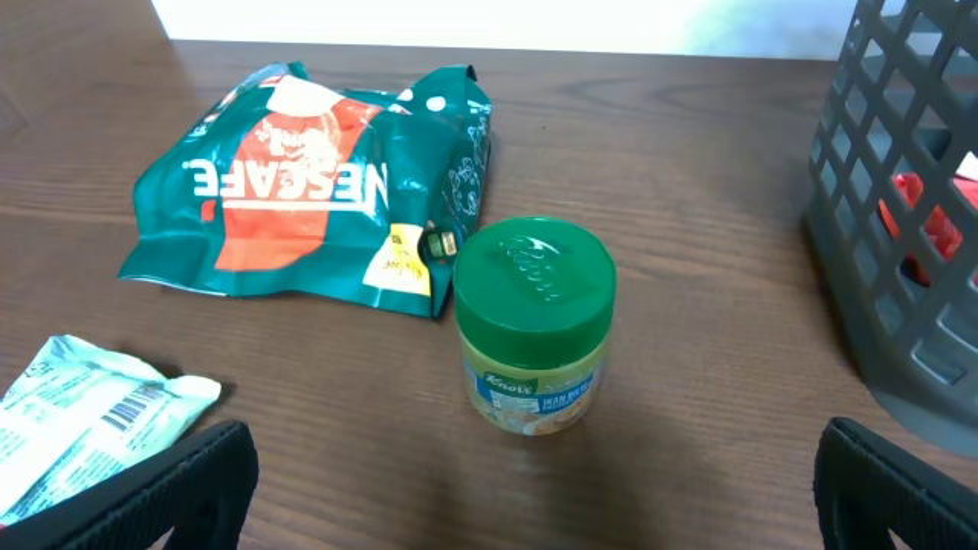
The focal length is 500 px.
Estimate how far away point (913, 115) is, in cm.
20.7
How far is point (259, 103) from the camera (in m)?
0.302
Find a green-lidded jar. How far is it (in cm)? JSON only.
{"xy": [535, 266], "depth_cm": 20.0}
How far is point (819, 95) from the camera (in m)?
0.466
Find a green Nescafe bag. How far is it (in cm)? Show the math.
Position in the image: (310, 196)
Edge pixels: (157, 161), (481, 195)
Size in pixels = √((481 - 157)² + (195 - 161)²) = 326 px
Physical size ≈ 19.7 cm
Distance from the camera = focal length · physical size / size in pixels = 500 · 19.7 / 326 = 30.2 cm
